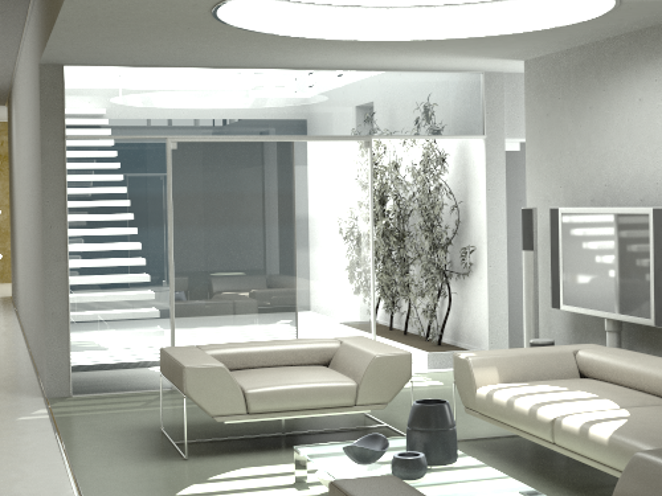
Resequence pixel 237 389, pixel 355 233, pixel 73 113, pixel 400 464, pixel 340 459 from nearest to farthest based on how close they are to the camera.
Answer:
1. pixel 400 464
2. pixel 340 459
3. pixel 237 389
4. pixel 73 113
5. pixel 355 233

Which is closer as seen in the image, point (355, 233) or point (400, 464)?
point (400, 464)

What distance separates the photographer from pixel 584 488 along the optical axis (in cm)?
622

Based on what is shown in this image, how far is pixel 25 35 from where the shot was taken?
11882 mm

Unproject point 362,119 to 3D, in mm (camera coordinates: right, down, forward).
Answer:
(274, -1128, 10279)

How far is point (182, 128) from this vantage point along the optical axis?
9.83m

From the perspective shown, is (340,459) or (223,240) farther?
(223,240)

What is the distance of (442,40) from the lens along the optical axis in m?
8.45

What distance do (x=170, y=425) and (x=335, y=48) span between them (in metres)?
3.02

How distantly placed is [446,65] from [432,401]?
461 cm

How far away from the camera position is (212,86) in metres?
9.90

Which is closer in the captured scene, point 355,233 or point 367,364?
point 367,364

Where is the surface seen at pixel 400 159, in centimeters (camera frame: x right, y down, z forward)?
(71, -91, 1197)

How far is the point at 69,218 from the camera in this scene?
9602mm

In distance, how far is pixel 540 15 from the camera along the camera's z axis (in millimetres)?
7912

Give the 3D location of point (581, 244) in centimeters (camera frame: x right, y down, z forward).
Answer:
(182, -3, 849)

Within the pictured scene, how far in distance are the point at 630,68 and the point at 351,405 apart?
10.2 feet

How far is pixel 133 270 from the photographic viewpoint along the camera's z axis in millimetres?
9761

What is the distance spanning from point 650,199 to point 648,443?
3.01 meters

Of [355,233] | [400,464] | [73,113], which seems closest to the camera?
[400,464]

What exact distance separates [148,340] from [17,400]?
113cm

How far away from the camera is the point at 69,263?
9620mm

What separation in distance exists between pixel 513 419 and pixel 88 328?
170 inches
